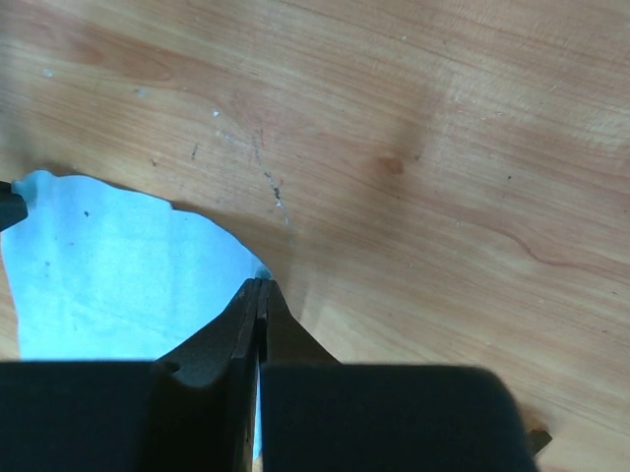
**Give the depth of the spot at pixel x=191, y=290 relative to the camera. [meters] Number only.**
0.181

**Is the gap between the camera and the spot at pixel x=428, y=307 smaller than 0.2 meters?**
yes

